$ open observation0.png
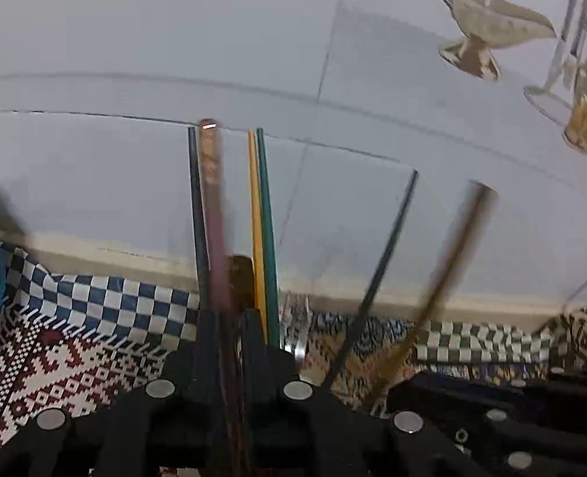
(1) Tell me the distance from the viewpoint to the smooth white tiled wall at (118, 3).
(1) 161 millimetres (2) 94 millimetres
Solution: 1
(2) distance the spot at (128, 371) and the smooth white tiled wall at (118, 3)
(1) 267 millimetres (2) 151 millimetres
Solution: 1
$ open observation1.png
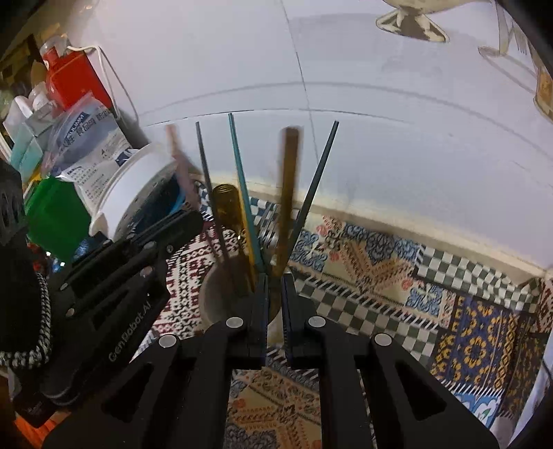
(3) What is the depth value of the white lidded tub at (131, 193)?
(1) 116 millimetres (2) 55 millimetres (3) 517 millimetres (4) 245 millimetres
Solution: 4
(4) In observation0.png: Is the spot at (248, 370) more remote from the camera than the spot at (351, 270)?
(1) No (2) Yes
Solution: 1
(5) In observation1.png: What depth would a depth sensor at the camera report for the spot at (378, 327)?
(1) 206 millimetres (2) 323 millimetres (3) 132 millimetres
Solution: 1
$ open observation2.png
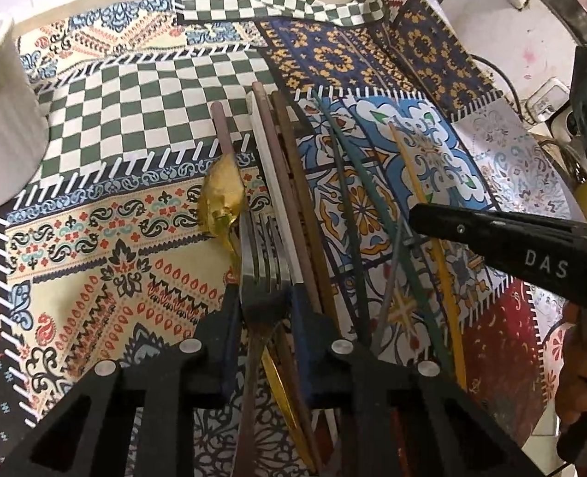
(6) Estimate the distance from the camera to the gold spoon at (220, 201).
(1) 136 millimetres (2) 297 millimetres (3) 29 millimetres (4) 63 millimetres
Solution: 1
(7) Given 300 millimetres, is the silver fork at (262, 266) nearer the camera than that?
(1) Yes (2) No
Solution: 1
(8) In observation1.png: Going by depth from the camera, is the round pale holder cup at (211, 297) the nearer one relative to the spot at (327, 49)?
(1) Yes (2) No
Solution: 2
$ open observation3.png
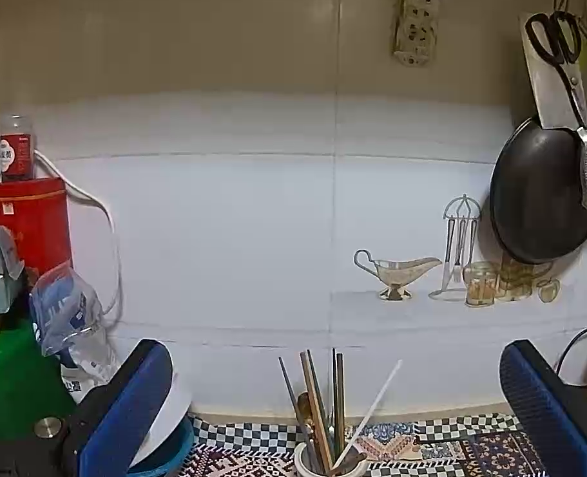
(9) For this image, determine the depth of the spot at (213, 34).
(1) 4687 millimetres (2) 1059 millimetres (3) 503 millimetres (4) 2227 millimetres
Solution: 3
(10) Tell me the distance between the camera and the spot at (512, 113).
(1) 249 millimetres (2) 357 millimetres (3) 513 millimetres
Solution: 3
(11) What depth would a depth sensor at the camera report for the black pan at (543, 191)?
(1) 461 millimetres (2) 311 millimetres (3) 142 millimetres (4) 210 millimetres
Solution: 1
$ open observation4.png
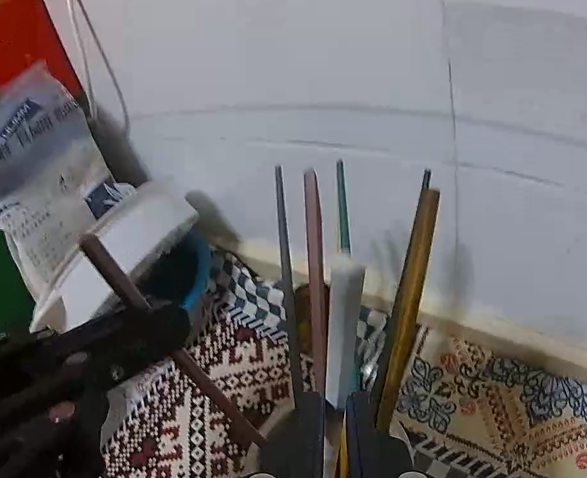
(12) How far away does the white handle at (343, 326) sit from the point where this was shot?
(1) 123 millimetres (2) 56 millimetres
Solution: 1
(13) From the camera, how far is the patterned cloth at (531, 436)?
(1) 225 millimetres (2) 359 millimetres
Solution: 1
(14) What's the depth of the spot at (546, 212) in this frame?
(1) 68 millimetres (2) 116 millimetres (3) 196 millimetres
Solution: 3
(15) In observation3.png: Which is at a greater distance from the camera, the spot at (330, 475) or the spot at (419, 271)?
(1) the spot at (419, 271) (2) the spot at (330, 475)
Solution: 1
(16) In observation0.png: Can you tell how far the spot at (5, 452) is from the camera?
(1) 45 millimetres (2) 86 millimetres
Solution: 1
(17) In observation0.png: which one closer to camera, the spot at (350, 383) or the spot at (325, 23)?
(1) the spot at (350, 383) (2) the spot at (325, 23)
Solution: 2
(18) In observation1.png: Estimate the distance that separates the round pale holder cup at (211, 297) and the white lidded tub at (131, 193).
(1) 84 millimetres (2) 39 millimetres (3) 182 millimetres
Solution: 3
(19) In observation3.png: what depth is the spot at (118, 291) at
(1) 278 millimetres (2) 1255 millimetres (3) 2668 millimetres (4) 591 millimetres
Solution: 4
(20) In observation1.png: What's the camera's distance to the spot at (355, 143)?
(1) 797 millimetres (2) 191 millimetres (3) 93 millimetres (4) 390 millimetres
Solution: 2
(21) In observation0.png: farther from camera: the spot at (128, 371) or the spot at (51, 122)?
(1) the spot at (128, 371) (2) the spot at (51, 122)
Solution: 1
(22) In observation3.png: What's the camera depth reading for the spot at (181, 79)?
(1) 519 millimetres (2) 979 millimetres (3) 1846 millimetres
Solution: 1
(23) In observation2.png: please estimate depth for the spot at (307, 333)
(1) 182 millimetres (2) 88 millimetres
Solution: 2
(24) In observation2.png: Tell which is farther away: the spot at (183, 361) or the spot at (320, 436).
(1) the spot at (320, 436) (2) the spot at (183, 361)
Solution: 1
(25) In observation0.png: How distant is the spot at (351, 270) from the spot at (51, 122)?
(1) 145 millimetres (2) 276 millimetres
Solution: 2
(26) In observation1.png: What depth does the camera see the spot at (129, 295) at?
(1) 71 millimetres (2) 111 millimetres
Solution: 1
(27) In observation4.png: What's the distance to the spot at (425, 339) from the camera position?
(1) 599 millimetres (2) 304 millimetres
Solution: 2
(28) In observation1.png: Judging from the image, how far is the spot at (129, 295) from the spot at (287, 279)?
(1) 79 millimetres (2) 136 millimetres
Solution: 1
